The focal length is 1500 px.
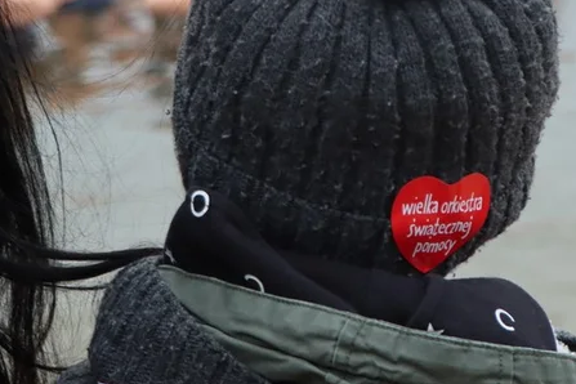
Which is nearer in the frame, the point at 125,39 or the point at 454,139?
the point at 454,139

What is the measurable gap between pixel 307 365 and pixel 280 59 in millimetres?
219

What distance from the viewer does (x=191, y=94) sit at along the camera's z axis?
1155 mm

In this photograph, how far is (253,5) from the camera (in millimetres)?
1096

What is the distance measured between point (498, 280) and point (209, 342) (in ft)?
0.74

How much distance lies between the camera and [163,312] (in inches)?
42.8

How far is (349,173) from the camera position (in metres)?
1.09

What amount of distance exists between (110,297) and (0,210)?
11.4 inches

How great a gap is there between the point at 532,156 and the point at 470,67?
6.0 inches

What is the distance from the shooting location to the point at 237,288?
1076 millimetres

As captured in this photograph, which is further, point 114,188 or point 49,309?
point 114,188

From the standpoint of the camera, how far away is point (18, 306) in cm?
149

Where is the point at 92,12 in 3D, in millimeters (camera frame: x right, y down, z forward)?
(-1050, -971, 8216)

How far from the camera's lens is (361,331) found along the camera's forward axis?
1.02m

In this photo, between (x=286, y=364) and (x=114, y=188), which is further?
(x=114, y=188)

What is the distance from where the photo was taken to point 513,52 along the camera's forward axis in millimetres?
1078

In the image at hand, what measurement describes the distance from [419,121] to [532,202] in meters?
4.55

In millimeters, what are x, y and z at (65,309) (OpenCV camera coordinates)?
(-440, 234, 3034)

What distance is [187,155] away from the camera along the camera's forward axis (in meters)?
1.18

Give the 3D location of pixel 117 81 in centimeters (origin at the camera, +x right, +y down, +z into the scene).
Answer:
(-77, -50, 695)

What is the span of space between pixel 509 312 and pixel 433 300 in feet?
0.19

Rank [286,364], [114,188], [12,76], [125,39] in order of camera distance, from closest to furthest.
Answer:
[286,364] → [12,76] → [114,188] → [125,39]

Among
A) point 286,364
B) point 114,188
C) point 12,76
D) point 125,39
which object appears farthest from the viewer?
point 125,39
